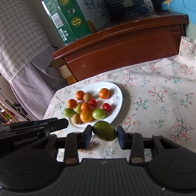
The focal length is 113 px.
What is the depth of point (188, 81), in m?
0.243
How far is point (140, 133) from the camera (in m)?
0.225
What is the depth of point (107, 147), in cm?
23.3
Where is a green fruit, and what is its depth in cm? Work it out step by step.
Pixel: (104, 133)
Edge pixels: (94, 124), (114, 139)
Span in pixels = √((114 - 94)² + (139 - 124)²) = 25 px
Physical span ≈ 3.3 cm
Depth = focal length · physical span / span in pixels = 113 · 3.3 / 25 = 14.9 cm
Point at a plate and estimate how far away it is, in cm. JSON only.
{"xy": [118, 105], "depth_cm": 28.4}
